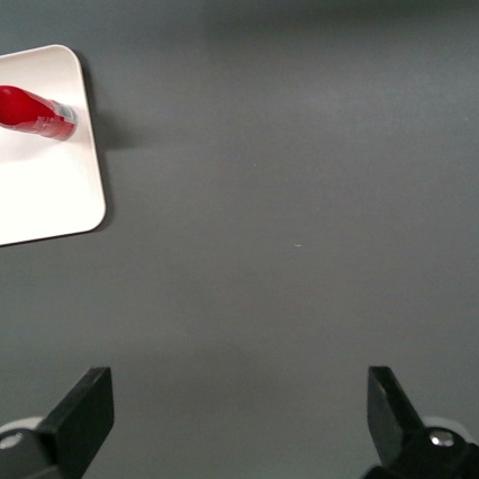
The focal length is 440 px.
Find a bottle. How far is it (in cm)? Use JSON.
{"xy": [16, 109], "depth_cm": 49.1}
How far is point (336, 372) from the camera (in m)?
0.611
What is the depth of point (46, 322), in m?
0.644
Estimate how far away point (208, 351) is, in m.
0.625
